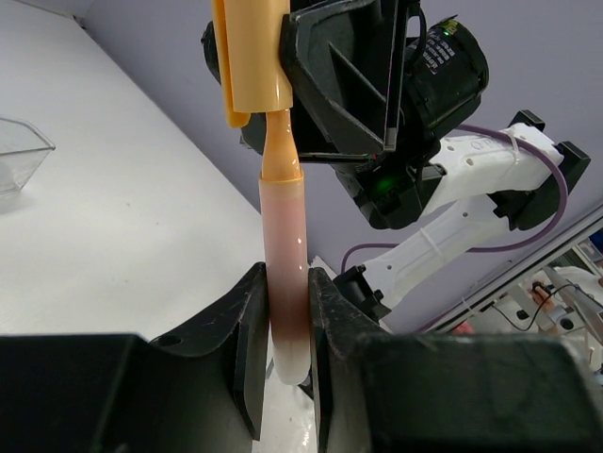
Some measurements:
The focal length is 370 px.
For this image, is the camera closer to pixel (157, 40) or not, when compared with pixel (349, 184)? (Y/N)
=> N.
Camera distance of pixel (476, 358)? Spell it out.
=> Three centimetres.
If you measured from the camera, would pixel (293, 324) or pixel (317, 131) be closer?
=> Pixel (293, 324).
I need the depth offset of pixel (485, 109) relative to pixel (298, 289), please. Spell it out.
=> Fifty-seven centimetres.
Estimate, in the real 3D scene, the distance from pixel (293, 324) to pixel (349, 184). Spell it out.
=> Twenty centimetres.
